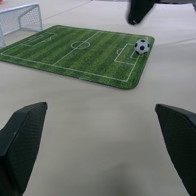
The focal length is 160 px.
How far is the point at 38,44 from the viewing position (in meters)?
0.28

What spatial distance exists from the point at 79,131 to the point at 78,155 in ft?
0.07

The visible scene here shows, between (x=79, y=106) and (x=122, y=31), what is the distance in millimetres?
263

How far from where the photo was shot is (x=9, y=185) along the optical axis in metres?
0.06

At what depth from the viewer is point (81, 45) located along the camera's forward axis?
0.937 ft

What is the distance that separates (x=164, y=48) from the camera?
27.6 cm

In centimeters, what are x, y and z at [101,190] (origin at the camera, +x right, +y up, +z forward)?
(0.2, -5.5, 9.5)

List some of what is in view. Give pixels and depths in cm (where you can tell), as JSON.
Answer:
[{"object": "goal", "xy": [8, 22]}, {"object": "ball", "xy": [141, 45], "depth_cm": 24.4}]

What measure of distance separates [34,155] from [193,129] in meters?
0.07

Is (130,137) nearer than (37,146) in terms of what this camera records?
No

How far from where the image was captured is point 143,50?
0.24 m

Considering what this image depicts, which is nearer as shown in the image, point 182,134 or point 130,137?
point 182,134

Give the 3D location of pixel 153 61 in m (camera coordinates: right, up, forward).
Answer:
(0.080, 0.053, 0.235)

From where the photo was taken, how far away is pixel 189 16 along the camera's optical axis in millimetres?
464

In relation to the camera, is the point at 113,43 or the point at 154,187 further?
the point at 113,43

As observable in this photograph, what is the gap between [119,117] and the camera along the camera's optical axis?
142mm

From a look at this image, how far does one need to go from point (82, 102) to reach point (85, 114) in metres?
0.02

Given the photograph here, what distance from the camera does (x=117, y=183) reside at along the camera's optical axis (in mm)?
98
